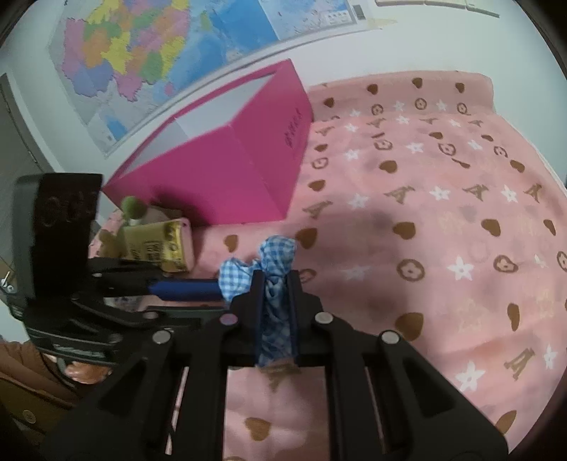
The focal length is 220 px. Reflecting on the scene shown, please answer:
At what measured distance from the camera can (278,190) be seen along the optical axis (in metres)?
0.20

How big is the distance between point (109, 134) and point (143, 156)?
1.376ft

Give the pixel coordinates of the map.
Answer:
(142, 46)

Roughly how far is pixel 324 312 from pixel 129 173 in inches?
9.69

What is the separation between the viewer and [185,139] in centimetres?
44.0

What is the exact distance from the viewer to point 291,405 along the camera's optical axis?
9.5cm

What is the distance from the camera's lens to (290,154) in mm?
229

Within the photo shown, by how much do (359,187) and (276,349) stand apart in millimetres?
157

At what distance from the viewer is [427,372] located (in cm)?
4.5

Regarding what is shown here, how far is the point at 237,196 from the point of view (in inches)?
7.73

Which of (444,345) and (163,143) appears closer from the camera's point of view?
(444,345)

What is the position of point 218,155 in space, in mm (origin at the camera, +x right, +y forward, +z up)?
(-45, 160, 53)

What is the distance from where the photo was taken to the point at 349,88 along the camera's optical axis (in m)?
0.29

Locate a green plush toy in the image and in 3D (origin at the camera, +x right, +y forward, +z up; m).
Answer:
(133, 207), at (-0.156, 0.203, 0.017)

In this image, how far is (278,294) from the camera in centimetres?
11.0

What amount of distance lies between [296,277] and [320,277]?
0.157ft

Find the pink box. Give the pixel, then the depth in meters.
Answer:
(227, 170), 0.173 meters

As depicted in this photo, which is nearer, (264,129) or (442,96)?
(264,129)

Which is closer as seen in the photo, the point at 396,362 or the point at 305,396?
the point at 396,362

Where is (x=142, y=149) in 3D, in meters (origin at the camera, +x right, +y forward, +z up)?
(-0.254, 0.343, 0.141)
